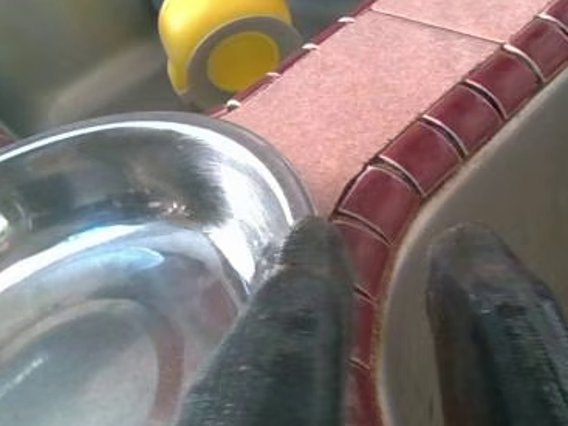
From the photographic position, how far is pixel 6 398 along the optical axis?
0.560 feet

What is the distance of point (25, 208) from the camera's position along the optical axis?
0.617ft

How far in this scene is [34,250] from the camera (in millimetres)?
191

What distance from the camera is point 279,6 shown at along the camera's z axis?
0.48 meters

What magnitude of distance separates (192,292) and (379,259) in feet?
0.17

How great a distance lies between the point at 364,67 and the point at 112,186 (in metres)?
0.09

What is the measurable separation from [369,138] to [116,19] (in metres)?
0.47

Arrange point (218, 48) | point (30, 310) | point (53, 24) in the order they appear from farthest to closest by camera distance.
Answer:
point (53, 24) > point (218, 48) > point (30, 310)

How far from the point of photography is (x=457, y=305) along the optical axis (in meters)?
0.07

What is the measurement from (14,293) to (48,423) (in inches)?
1.69

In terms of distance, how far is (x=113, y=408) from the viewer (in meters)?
0.16

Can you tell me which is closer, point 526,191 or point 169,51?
point 526,191

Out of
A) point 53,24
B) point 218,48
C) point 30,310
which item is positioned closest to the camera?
point 30,310

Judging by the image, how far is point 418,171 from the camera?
6.87 inches

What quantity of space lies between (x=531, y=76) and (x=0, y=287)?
0.17 metres

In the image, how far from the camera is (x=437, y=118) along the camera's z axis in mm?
183

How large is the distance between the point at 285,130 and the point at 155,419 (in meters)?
0.10

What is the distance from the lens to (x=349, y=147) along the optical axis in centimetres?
18.5

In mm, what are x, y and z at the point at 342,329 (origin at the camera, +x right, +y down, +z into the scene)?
(7, 14, 73)

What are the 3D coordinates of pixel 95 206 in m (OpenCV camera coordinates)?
(-0.055, -0.002, 0.190)

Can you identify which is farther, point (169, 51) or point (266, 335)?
point (169, 51)

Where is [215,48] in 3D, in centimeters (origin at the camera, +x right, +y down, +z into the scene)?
(-5.0, -12.2, 46.8)

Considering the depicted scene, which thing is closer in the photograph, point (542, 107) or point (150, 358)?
point (150, 358)
